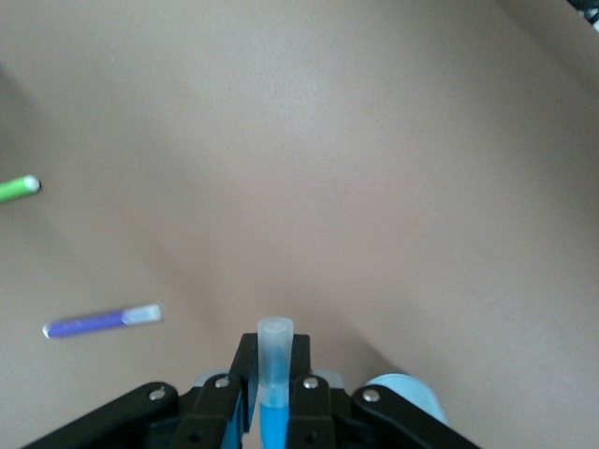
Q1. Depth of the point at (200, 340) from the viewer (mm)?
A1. 373

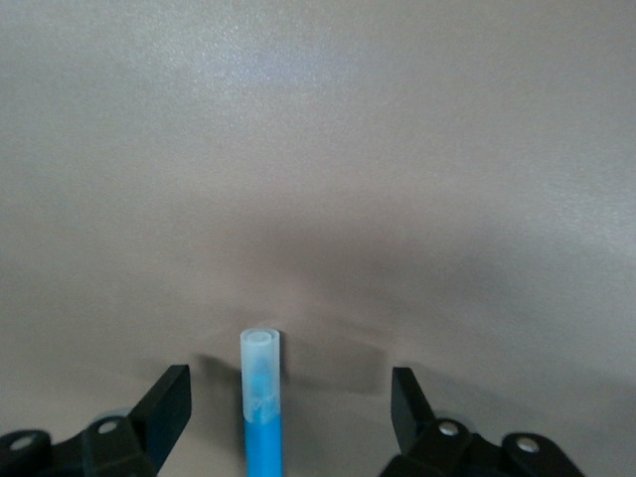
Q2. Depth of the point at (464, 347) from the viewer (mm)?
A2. 154

